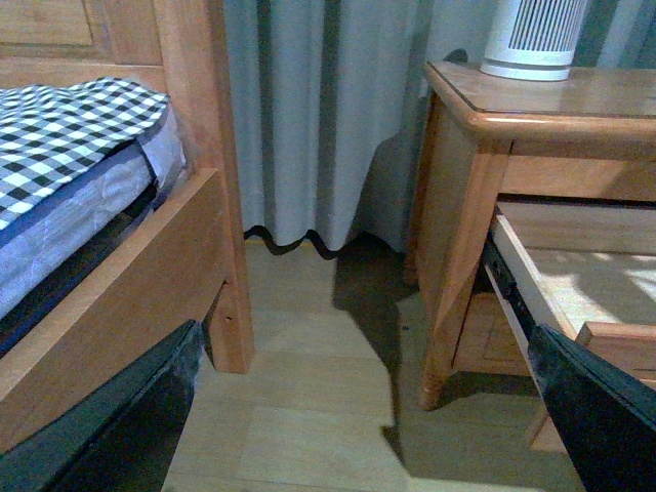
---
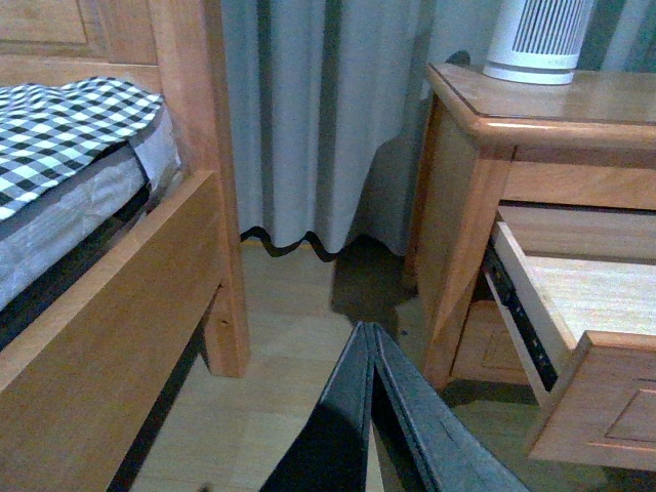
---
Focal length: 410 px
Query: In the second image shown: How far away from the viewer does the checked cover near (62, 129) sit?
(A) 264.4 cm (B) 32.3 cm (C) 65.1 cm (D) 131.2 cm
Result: (B)
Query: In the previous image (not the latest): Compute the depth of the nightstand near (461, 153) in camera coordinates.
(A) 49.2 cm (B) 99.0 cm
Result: (A)
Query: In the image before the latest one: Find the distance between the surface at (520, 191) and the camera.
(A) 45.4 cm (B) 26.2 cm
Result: (A)
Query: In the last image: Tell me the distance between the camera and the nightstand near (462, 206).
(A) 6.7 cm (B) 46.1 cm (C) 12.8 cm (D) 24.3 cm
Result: (B)
